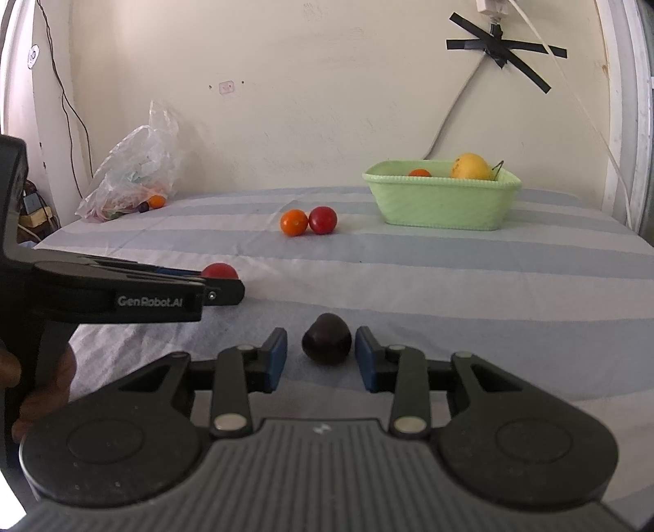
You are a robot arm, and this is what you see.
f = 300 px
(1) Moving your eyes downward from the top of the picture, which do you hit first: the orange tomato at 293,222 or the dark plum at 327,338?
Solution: the orange tomato
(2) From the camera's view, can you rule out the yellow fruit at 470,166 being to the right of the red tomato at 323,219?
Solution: no
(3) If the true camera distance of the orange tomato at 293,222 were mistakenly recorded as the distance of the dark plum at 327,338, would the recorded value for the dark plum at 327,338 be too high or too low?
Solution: too high
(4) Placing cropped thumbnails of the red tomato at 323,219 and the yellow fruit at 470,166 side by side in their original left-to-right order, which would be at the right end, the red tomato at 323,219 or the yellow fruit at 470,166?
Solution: the yellow fruit
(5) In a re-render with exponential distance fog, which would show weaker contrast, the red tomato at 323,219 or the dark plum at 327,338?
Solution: the red tomato
